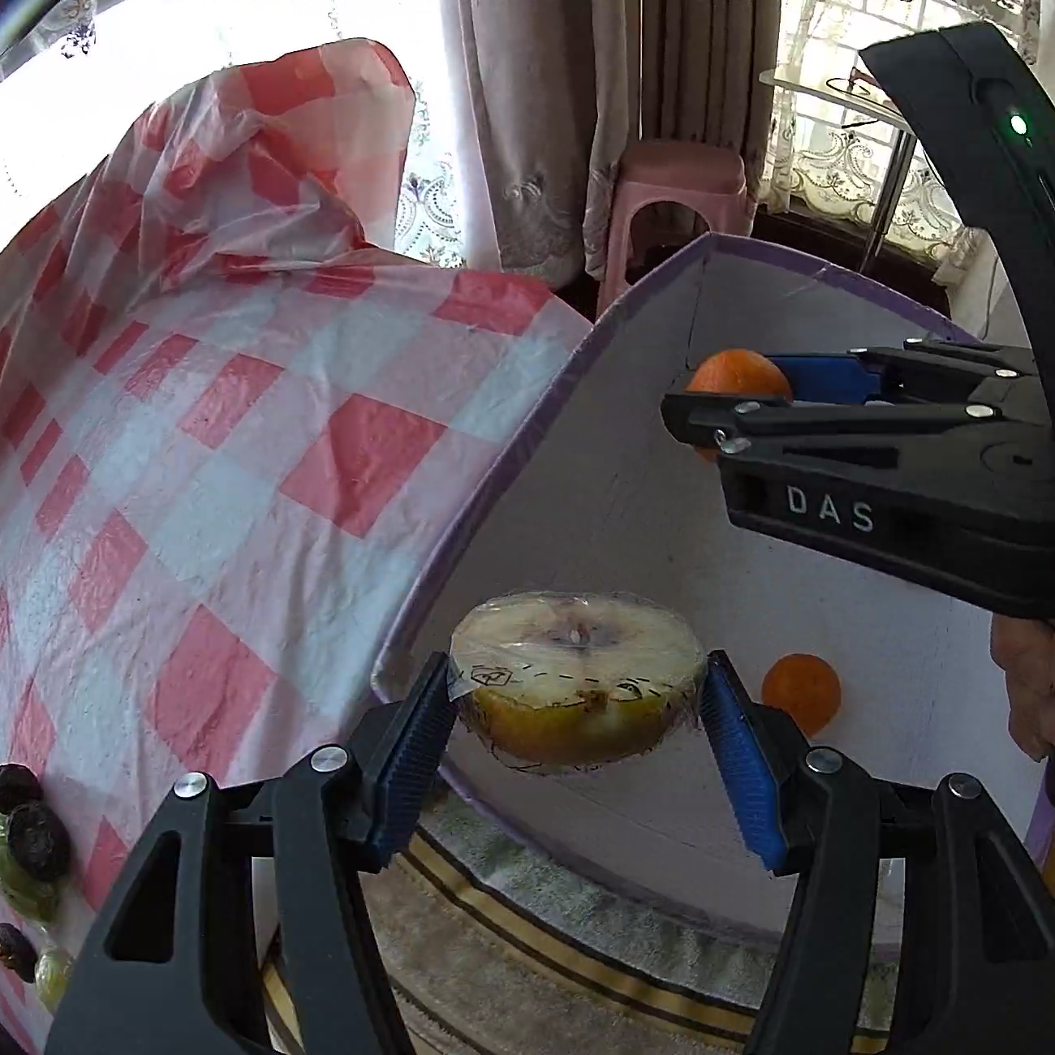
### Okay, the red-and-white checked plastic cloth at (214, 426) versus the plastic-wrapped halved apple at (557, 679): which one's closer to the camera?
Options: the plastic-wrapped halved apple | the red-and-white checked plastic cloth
the plastic-wrapped halved apple

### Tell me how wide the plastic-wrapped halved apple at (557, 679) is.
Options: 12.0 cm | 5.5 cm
5.5 cm

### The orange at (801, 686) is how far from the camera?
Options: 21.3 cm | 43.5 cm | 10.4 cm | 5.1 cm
21.3 cm

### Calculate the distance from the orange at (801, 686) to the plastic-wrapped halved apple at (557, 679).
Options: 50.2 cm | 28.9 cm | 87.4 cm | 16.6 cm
16.6 cm

